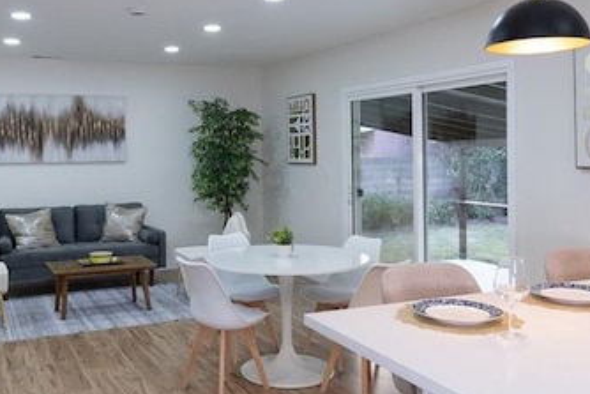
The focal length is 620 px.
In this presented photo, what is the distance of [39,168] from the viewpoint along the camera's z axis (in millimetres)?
6585

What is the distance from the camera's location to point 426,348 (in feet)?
5.58

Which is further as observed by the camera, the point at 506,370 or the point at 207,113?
the point at 207,113

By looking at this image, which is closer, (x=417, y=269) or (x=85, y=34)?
(x=417, y=269)

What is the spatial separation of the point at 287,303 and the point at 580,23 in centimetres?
247

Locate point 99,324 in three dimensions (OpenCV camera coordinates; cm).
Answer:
(-162, 105, 501)

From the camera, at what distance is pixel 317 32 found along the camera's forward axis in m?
5.39

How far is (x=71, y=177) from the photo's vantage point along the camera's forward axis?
676 cm

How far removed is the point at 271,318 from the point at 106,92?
3415 mm

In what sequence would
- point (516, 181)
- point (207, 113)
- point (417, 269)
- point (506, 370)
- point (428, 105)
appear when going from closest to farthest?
point (506, 370) < point (417, 269) < point (516, 181) < point (428, 105) < point (207, 113)

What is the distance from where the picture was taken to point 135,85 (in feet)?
23.0

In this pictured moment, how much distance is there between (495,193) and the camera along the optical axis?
4.75 m

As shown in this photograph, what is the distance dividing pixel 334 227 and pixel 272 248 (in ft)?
6.96

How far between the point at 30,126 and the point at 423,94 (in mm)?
4143

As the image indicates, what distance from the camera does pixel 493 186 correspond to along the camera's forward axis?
187 inches

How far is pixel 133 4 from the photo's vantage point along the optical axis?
4167 mm

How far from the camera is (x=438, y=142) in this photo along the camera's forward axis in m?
5.23

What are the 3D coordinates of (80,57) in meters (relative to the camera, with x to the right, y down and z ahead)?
(-2.29, -1.49, 6.34)

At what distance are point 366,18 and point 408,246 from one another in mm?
2007

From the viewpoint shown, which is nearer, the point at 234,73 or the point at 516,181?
the point at 516,181

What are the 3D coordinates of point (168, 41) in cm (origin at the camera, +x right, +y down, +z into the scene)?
(-118, -145, 561)

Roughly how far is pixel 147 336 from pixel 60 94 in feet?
10.8

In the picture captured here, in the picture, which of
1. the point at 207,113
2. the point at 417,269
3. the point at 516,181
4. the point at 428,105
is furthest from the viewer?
the point at 207,113
